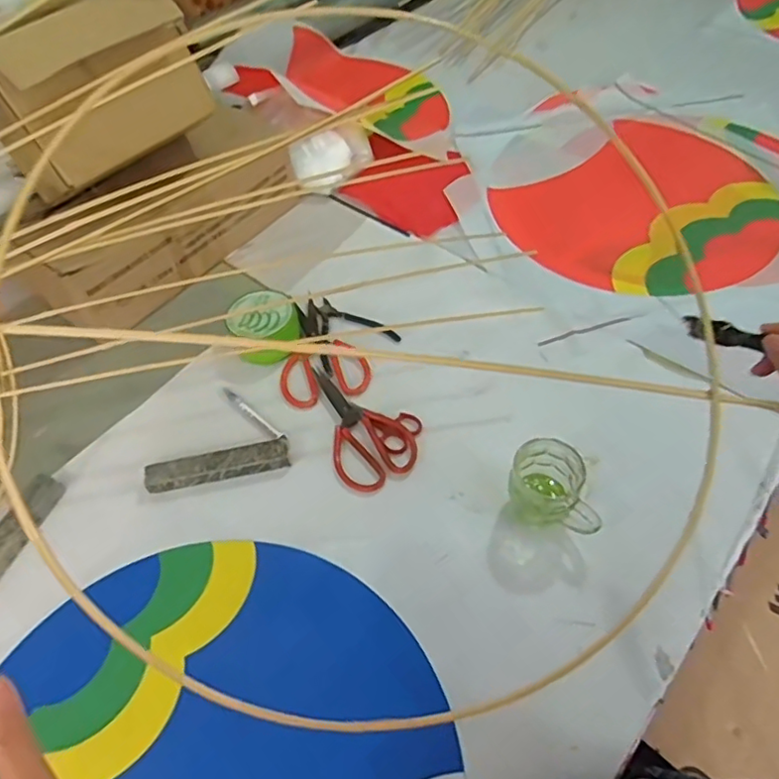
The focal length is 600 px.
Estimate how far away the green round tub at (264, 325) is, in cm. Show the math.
Endpoints: (226, 326), (300, 326)
Actual size ≈ 10.9 cm
Size in pixels = 300 - 226 = 74 px
Distance = focal length * actual size / size in pixels = 600 * 10.9 / 74 = 88.4 cm
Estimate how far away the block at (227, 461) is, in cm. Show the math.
Endpoints: (144, 481), (288, 451)
Actual size ≈ 18.8 cm
Size in pixels = sqrt((288 - 144)^2 + (481 - 451)^2) = 147 px
Distance = focal length * actual size / size in pixels = 600 * 18.8 / 147 = 76.7 cm
